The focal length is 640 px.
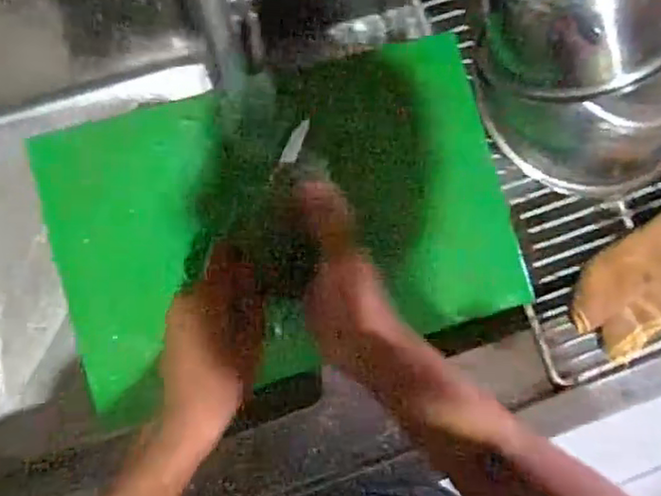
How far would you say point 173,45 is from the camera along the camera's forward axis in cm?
80.9

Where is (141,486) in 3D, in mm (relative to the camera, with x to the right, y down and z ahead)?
(-128, 161, 442)

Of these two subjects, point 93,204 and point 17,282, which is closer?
point 93,204

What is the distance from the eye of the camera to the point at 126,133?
0.651 meters

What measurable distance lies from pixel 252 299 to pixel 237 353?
1.65 inches

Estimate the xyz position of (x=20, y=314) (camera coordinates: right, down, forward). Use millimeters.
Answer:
(-444, 96, 944)

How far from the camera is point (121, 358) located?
654 millimetres

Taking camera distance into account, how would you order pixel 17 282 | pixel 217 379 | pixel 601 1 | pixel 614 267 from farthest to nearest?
pixel 17 282, pixel 614 267, pixel 601 1, pixel 217 379

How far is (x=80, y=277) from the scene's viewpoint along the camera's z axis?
649 mm

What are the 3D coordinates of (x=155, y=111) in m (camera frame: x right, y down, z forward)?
(-0.175, -0.137, 0.654)

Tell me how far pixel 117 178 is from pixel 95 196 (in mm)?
27

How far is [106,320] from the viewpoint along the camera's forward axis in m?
0.656

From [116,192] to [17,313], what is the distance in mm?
399

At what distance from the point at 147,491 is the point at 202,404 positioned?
0.067 metres

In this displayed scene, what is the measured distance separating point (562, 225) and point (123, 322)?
46.8cm

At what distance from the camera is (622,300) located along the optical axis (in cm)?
65.4

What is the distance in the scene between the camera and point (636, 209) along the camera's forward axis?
672 mm

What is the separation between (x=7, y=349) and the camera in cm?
93.0

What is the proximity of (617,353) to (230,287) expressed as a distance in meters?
0.416

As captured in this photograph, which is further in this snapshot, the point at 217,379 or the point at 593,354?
the point at 593,354

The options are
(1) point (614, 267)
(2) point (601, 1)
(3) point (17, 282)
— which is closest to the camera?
(2) point (601, 1)

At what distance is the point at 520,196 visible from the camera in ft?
2.199

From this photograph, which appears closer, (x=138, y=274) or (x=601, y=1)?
(x=601, y=1)
